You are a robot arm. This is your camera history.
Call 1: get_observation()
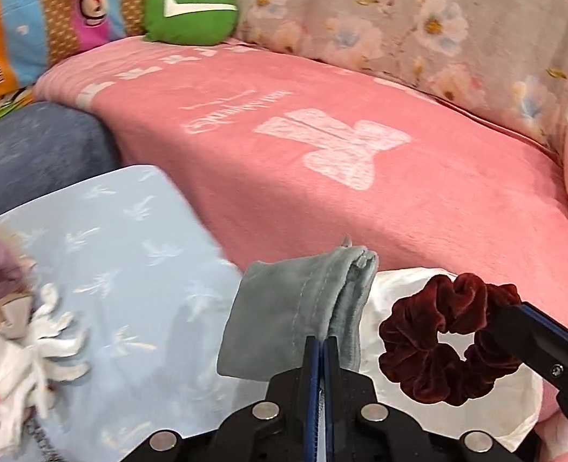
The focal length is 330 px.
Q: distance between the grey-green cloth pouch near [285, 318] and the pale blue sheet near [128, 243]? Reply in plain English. The direct distance between the grey-green cloth pouch near [285, 318] and the pale blue sheet near [128, 243] works out to 29.7 centimetres.
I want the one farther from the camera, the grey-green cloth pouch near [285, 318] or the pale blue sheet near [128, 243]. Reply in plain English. From the camera's viewpoint, the farther of the grey-green cloth pouch near [285, 318] and the pale blue sheet near [128, 243] is the pale blue sheet.
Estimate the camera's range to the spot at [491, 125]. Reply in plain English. The spot at [491, 125] sits 78.7 centimetres from the camera.
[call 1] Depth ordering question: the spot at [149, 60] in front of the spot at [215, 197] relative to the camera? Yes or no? no
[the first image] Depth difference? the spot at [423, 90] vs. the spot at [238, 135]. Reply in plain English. The depth gap between the spot at [238, 135] and the farther spot at [423, 90] is 37.6 centimetres.
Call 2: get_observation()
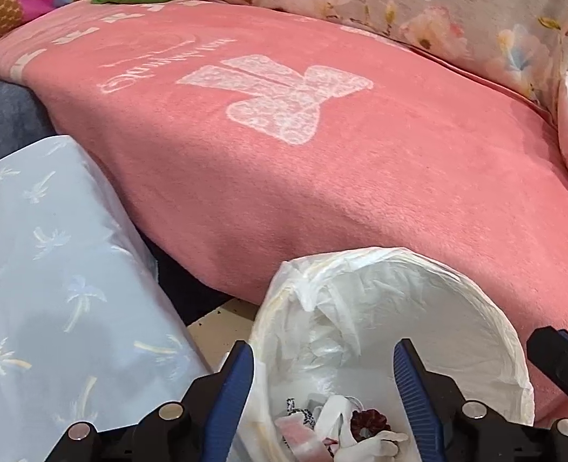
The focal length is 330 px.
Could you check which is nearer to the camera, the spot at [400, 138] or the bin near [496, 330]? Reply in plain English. From the camera's viewpoint, the closer of the spot at [400, 138] and the bin near [496, 330] is the bin near [496, 330].
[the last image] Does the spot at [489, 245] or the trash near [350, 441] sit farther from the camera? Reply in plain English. Between the spot at [489, 245] and the trash near [350, 441], the more distant from the lens is the trash near [350, 441].
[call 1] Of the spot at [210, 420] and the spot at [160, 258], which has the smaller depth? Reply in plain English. Out of the spot at [210, 420] and the spot at [160, 258], closest to the camera is the spot at [210, 420].
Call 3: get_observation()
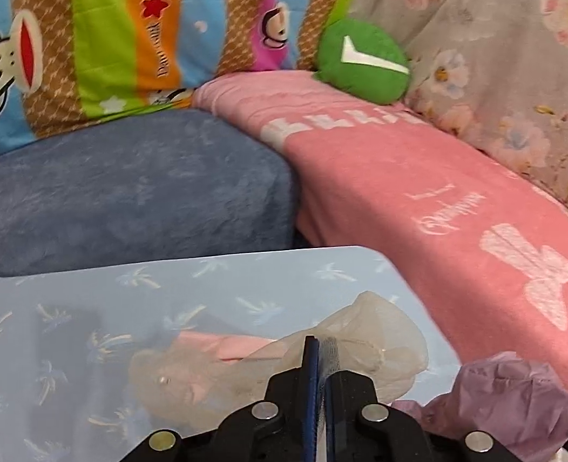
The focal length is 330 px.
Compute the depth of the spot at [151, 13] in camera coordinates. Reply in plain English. The scene depth at the spot at [151, 13] is 59.0 centimetres.
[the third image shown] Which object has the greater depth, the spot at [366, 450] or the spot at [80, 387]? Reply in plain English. Of the two, the spot at [366, 450] and the spot at [80, 387], the farther is the spot at [80, 387].
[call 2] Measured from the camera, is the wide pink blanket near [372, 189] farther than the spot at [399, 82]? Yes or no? no
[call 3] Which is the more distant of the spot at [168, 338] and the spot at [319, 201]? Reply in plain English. Of the spot at [168, 338] and the spot at [319, 201], the one sitting further away is the spot at [319, 201].
